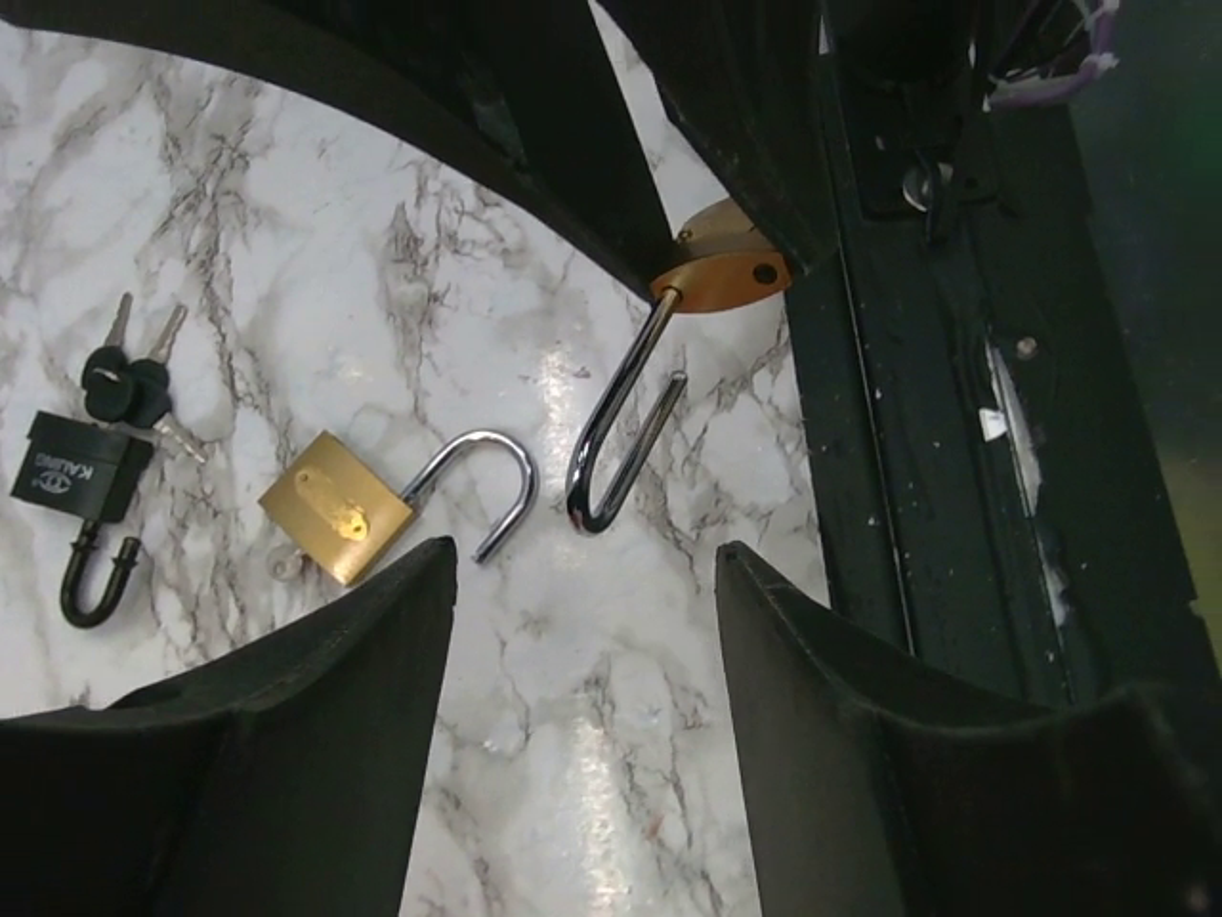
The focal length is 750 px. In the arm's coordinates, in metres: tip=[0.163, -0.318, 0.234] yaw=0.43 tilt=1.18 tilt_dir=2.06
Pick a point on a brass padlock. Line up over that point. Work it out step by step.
Brass padlock: at (337, 511)
Spot straight below the gripper: (664, 642)
Offset right in the picture ≈ -0.159 m
Offset up in the picture ≈ 0.063 m
Picture right, in the arm's axes = (cos(yaw), sin(yaw)) = (cos(0.43), sin(0.43)) = (0.909, 0.417)
Picture up, in the arm's axes = (-sin(yaw), cos(yaw)) = (-0.417, 0.909)
Move = offset right × picture right + offset up × picture up = -0.159 × (0.909, 0.417) + 0.063 × (-0.417, 0.909) = (-0.171, -0.009) m
New position = tip + move = (0.163, -0.318) + (-0.171, -0.009) = (-0.008, -0.327) m
Length of the move = √((-0.171)² + (-0.009)²) = 0.171 m
Lined up already (within 0.02 m)? 0.171 ≥ 0.02, so no
